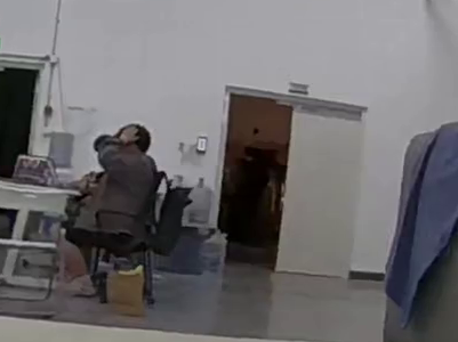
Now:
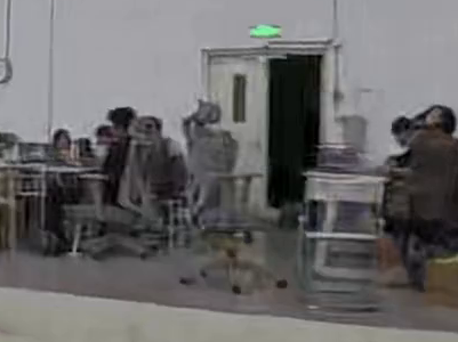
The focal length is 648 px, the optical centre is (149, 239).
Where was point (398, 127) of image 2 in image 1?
[99, 144]
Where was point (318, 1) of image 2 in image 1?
[41, 17]
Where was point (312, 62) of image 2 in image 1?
[28, 76]
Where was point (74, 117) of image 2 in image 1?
out of view
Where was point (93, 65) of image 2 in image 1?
out of view
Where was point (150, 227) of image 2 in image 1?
out of view
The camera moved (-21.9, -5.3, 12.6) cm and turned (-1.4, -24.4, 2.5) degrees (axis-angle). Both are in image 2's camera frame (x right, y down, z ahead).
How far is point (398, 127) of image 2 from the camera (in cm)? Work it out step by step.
Same point in image 1: (99, 144)
Lens distortion: too large to triangulate
Depth ~ 495.5 cm
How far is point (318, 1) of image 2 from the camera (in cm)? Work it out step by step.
Same point in image 1: (41, 17)
Lens distortion: too large to triangulate
Depth ~ 671.8 cm
